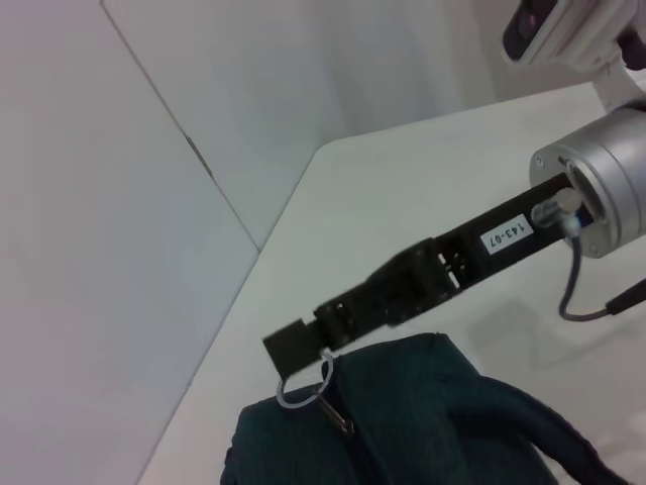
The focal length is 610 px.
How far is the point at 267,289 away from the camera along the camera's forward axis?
1.941 ft

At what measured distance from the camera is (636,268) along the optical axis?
16.90 inches

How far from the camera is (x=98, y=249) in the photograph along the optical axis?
468 millimetres

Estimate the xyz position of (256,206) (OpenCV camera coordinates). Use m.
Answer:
(-0.063, -0.041, 0.649)

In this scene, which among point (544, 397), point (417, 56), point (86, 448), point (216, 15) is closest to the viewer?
point (544, 397)

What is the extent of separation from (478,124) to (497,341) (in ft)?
0.967

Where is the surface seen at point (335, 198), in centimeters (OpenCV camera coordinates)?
(2.1, -5.0, 66.2)

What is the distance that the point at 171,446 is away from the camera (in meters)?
0.493

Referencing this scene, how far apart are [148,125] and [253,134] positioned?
0.152 m

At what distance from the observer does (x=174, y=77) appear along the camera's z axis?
56.1 centimetres

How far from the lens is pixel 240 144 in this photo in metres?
0.636

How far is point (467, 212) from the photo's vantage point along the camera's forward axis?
55.0cm

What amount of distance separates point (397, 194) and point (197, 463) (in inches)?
12.34

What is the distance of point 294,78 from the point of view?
74.1cm

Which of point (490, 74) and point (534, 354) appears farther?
point (490, 74)

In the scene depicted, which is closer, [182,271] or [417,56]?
[182,271]

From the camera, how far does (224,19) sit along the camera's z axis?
636 mm

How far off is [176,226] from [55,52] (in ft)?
0.549

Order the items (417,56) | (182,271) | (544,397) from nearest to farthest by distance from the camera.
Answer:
1. (544,397)
2. (182,271)
3. (417,56)

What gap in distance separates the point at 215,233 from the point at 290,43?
0.286m

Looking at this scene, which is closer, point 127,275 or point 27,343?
point 27,343

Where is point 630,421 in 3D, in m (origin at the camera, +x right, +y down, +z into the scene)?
(0.177, 0.100, 0.351)

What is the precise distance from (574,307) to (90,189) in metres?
0.361
